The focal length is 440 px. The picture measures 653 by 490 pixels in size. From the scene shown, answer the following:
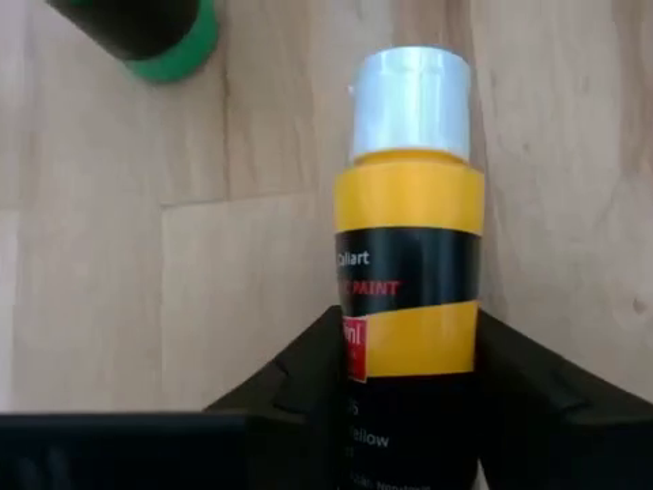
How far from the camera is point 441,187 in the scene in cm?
7.9

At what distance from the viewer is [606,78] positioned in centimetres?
11.2

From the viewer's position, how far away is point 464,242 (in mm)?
81

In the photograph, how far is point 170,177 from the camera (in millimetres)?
127

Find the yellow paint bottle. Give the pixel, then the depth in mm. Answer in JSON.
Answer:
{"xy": [410, 259], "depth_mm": 78}

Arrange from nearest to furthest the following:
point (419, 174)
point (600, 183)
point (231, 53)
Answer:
point (419, 174) < point (600, 183) < point (231, 53)

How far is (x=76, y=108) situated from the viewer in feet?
0.442

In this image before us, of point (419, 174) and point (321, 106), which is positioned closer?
point (419, 174)

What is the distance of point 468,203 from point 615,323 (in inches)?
2.27

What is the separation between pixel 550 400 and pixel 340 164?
3.16 inches

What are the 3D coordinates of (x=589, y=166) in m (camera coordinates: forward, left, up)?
(0.110, -0.068, 0.020)

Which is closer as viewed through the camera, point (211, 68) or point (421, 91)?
point (421, 91)

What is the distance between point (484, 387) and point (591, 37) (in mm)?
99

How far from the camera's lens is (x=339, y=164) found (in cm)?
12.0

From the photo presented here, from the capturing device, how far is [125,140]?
0.131 m

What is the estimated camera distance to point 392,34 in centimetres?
12.2

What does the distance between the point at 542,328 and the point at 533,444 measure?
5.2 cm

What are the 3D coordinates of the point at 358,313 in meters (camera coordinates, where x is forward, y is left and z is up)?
(0.082, -0.006, -0.013)
